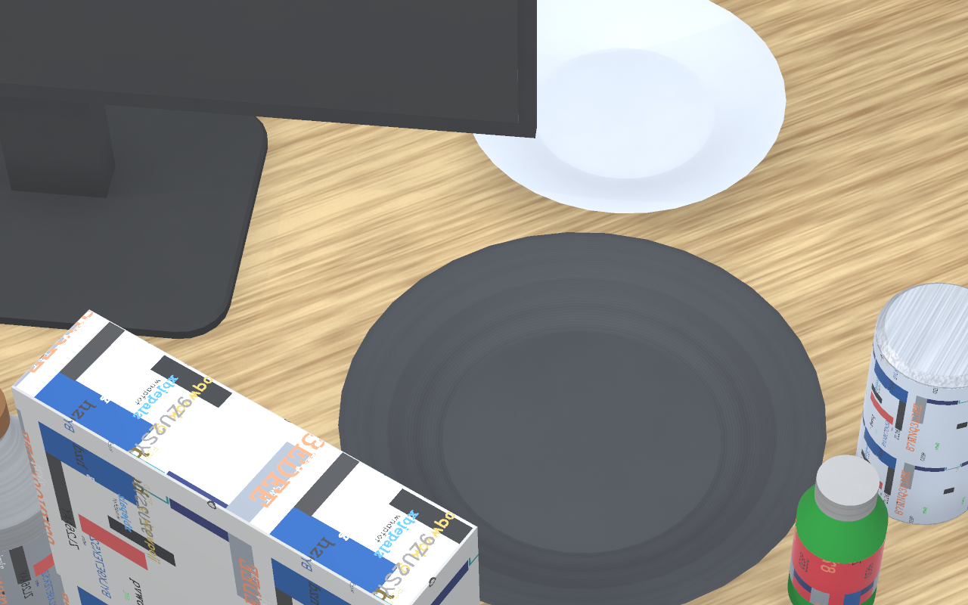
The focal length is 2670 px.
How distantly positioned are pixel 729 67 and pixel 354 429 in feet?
1.131

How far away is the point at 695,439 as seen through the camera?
140.2cm

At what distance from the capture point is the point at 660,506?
1374 millimetres

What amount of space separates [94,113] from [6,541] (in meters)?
0.312

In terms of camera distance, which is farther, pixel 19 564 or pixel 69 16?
pixel 69 16

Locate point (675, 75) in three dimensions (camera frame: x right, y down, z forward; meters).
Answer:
(0.113, -0.134, 1.574)

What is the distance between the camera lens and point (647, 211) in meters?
1.485

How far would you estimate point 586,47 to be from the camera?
1.588m

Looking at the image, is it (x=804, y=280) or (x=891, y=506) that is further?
(x=804, y=280)

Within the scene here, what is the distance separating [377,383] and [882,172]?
32.9 cm

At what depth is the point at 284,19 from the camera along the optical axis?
136.9 cm

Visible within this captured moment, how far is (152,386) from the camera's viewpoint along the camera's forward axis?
1076mm

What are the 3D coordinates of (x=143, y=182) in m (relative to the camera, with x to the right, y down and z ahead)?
(-0.194, -0.068, 1.517)

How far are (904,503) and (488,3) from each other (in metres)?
0.329

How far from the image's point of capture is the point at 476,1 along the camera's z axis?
134.3 centimetres

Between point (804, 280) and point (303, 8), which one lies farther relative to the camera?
point (804, 280)

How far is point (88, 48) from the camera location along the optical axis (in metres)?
1.404

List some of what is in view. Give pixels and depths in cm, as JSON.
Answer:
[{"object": "bottle", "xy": [839, 536], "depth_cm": 127.8}]
